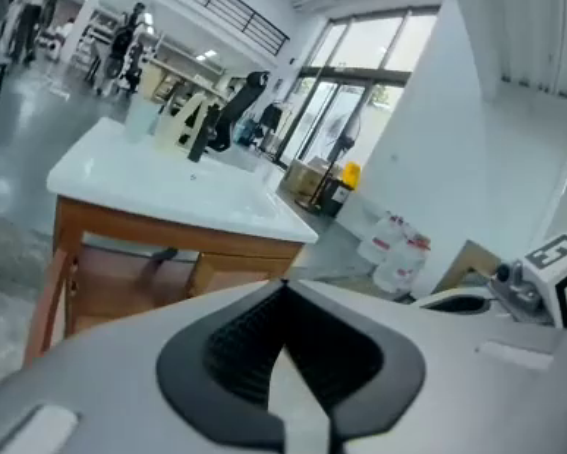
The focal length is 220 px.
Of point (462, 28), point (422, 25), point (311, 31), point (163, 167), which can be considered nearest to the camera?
point (163, 167)

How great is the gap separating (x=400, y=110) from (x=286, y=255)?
10.340 feet

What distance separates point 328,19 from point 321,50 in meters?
0.998

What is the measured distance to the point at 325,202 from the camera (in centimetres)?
306.4

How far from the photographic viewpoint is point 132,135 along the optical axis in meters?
0.481

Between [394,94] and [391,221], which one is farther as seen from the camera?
[394,94]

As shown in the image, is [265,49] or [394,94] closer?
[394,94]

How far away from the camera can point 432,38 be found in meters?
2.214

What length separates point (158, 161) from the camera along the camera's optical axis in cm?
49.1

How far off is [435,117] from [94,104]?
432.3 centimetres

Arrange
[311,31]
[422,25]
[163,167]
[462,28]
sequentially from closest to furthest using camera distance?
1. [163,167]
2. [462,28]
3. [422,25]
4. [311,31]

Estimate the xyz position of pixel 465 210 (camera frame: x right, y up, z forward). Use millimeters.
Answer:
(2001, 98, 2073)

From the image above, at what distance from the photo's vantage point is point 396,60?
298.3 centimetres

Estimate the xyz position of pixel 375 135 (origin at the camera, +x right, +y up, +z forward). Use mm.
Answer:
(1534, 1453, 3261)

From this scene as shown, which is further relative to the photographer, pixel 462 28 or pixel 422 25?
pixel 422 25

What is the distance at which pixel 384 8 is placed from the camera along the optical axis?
3.032 meters

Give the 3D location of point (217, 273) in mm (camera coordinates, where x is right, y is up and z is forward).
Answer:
(-153, -111, 516)

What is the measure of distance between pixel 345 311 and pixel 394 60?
180.88 inches

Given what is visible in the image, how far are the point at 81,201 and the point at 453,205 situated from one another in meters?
2.934

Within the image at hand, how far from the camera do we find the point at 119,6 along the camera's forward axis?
289.4 centimetres

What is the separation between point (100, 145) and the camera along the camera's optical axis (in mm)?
364

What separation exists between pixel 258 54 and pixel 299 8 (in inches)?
72.71

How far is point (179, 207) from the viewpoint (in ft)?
1.187
